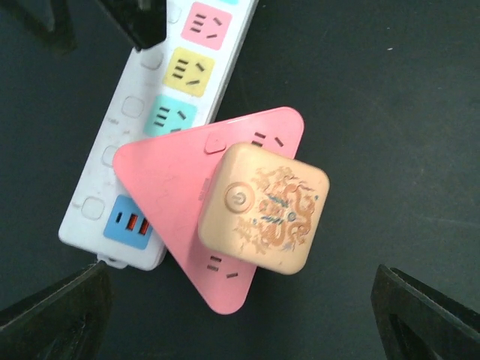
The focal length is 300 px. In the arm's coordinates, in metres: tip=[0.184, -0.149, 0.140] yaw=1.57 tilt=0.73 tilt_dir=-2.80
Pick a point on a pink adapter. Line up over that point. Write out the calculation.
Pink adapter: pixel (166, 172)
Going straight down, the gripper lands at: (272, 273)
Gap right in the image: about -0.075 m
Gap up in the image: about 0.061 m
Image right, in the arm's axes = (cos(yaw), sin(yaw)) = (cos(1.57), sin(1.57)) = (0.001, 1.000)
Image up, in the arm's axes = (-sin(yaw), cos(yaw)) = (-1.000, 0.001)
Move = gap right * image right + gap up * image up = -0.075 * (0.001, 1.000) + 0.061 * (-1.000, 0.001) = (-0.061, -0.075) m
Target = tip + move = (0.184, -0.149) + (-0.061, -0.075) = (0.123, -0.224) m
Distance to move = sqrt((-0.061)^2 + (-0.075)^2) = 0.097 m
Lined up before moving (within 0.02 m)? 0.097 >= 0.02, so no
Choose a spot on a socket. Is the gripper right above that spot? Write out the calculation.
Socket: pixel (172, 115)
Going straight down, the gripper lands at: (272, 273)
Gap right in the image: about -0.086 m
Gap up in the image: about 0.113 m
Image right, in the arm's axes = (cos(yaw), sin(yaw)) = (cos(1.57), sin(1.57)) = (0.001, 1.000)
Image up, in the arm's axes = (-sin(yaw), cos(yaw)) = (-1.000, 0.001)
Move = gap right * image right + gap up * image up = -0.086 * (0.001, 1.000) + 0.113 * (-1.000, 0.001) = (-0.113, -0.086) m
Target = tip + move = (0.184, -0.149) + (-0.113, -0.086) = (0.071, -0.235) m
Distance to move = sqrt((-0.113)^2 + (-0.086)^2) = 0.142 m
Lined up (within 0.02 m)? 0.142 >= 0.02, so no
